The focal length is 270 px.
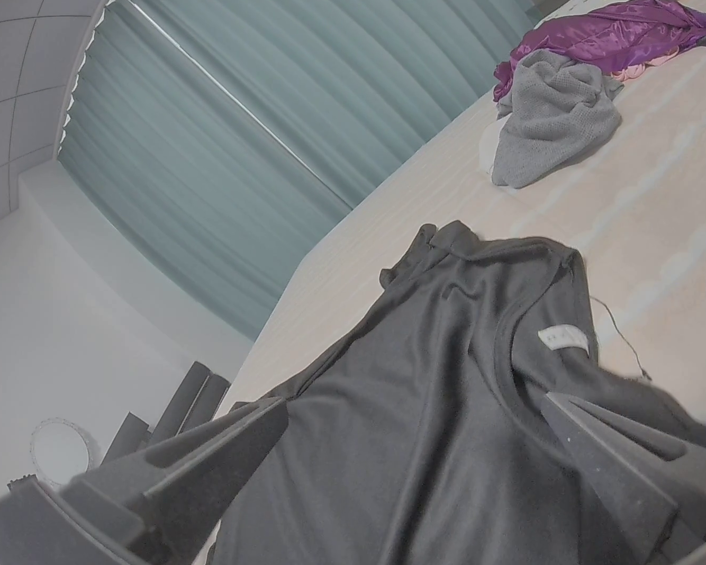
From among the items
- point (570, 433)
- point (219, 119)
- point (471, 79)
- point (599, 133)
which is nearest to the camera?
point (570, 433)

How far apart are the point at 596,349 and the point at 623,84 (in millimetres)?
401

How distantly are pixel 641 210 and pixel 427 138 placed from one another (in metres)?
1.440

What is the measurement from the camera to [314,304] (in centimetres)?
68.7

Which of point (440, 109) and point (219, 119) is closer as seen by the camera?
point (440, 109)

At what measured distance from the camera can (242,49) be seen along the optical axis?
1218 millimetres

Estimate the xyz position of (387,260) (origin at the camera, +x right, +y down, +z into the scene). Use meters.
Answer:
(0.059, -0.039, 0.478)

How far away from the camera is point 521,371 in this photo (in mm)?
143

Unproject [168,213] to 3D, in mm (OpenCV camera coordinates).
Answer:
(-1438, -502, 1924)

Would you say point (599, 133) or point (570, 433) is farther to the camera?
point (599, 133)

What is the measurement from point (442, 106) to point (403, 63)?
0.306m

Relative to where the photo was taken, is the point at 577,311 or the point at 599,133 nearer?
the point at 577,311

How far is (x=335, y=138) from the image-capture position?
1.444 meters

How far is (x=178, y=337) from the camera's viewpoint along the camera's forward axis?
6.943 ft

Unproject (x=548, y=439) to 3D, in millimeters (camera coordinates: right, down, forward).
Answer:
(96, 84, 107)

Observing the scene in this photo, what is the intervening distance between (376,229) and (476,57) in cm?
121.2

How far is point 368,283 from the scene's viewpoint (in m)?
0.479

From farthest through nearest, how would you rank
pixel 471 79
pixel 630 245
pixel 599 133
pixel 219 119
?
pixel 219 119, pixel 471 79, pixel 599 133, pixel 630 245

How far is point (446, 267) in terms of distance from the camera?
0.950ft

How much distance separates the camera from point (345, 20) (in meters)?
1.067

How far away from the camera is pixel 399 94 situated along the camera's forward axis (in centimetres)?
124.6

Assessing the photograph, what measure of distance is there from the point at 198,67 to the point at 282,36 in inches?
22.57

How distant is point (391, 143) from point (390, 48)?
20.20 inches
